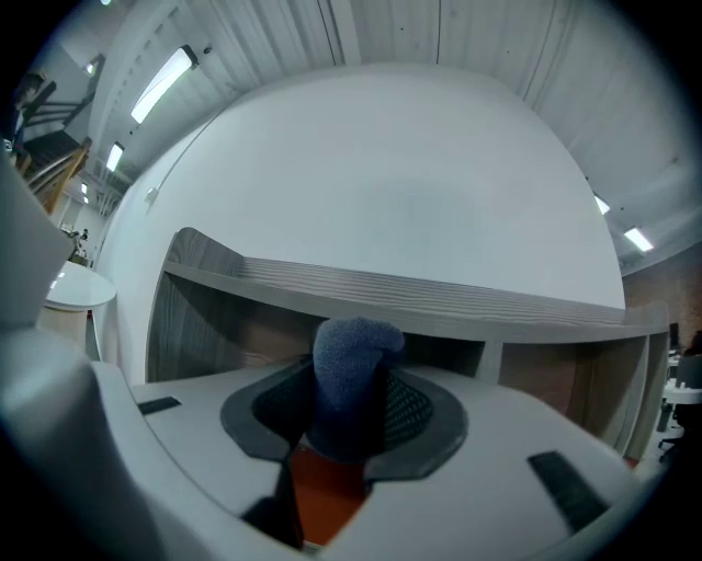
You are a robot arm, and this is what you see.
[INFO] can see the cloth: Yes.
